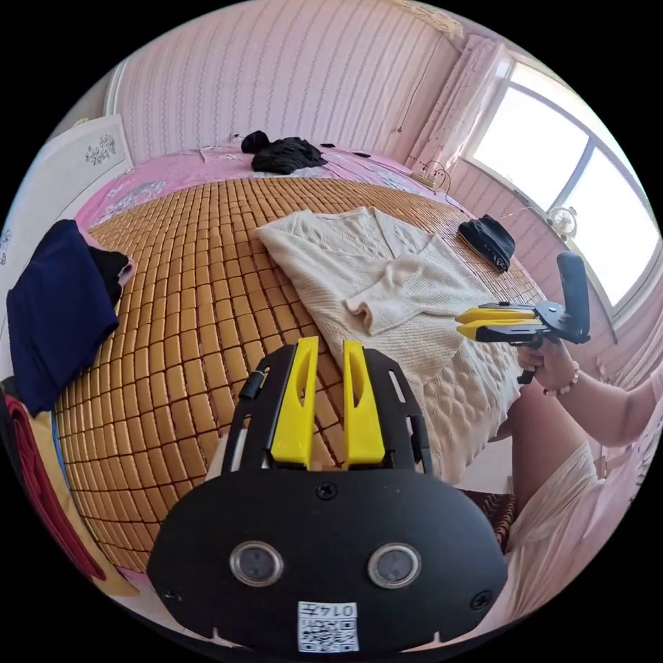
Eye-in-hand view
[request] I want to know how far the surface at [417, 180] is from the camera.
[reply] 95.1 centimeters.
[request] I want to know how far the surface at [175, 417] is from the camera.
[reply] 13.9 centimeters.
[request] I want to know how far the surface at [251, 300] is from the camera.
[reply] 22.4 centimeters.
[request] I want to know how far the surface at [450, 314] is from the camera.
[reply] 28.7 centimeters.
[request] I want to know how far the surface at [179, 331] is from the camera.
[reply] 18.0 centimeters.
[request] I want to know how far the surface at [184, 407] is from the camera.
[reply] 14.6 centimeters.
